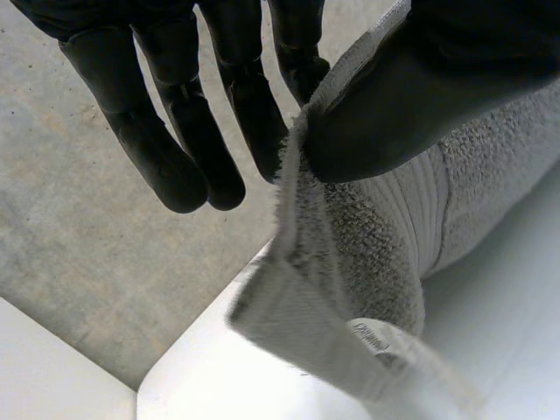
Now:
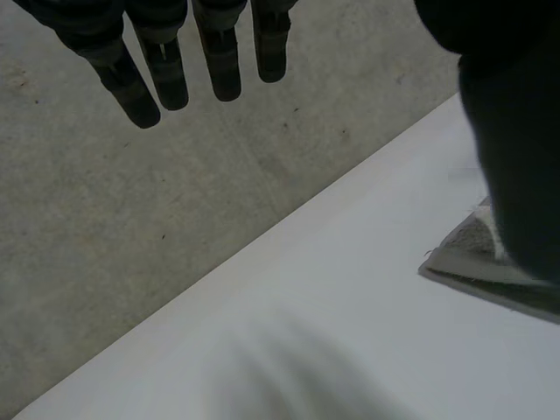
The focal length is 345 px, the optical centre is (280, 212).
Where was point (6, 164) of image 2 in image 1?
[96, 184]
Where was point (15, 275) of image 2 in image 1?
[122, 269]
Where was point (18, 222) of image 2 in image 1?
[115, 228]
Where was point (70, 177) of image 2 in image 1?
[145, 184]
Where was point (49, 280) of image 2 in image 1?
[147, 269]
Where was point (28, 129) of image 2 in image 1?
[106, 153]
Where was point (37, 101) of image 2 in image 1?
[107, 128]
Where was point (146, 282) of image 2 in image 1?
[219, 258]
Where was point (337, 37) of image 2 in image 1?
[338, 12]
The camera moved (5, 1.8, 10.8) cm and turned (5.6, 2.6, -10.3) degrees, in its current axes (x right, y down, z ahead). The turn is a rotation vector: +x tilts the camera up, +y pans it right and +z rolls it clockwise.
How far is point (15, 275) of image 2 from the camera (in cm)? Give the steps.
In image 1: (122, 269)
Lens distortion: small
With the camera's turn undone = (122, 269) rotated by (-5.6, -2.6, 10.3) degrees = (89, 274)
Disparity in x = 89 - 15 = 74 px
Pixels from centre = 89 - 280 = -191 px
Depth = (focal length × move right - pixels from centre × move ahead) / disparity = (345 × 5 - (-191) × 10.8) / 74 = (1725 - (-2062.8)) / 74 = 3787.8 / 74 = 51.2 cm
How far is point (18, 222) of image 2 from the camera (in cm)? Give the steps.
In image 1: (115, 228)
Lens distortion: small
With the camera's turn undone = (115, 228) rotated by (-5.6, -2.6, 10.3) degrees = (91, 230)
Disparity in x = 91 - 18 = 73 px
Pixels from centre = 91 - 280 = -189 px
Depth = (focal length × move right - pixels from centre × move ahead) / disparity = (345 × 5 - (-189) × 10.8) / 73 = (1725 - (-2041.2)) / 73 = 3766.2 / 73 = 51.6 cm
